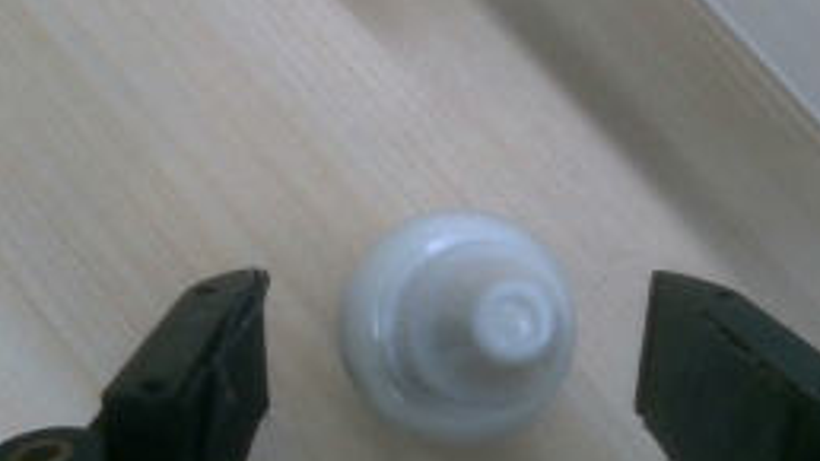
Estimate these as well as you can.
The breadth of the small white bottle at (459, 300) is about 4.6 cm.
